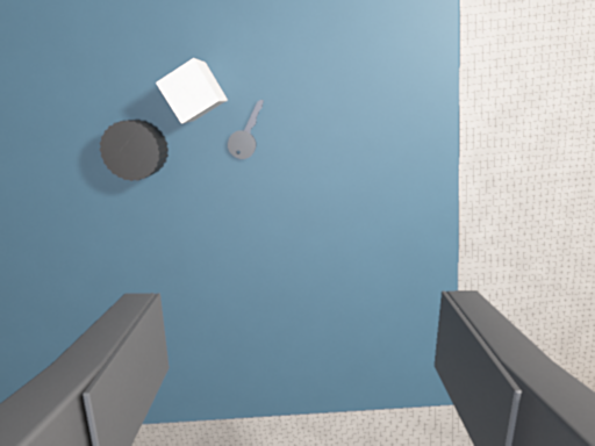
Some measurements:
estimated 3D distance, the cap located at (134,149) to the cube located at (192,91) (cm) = 7.7
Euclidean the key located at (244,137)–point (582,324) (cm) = 124.2
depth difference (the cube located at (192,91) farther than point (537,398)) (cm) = 27.4
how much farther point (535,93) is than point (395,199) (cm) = 61.8
